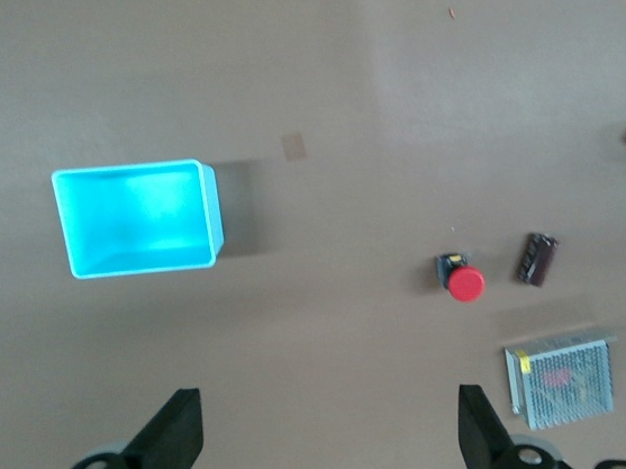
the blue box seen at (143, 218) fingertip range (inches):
17
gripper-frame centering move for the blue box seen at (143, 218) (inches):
10 to the left, 2 up
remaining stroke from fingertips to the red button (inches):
12
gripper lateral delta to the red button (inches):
5 to the right
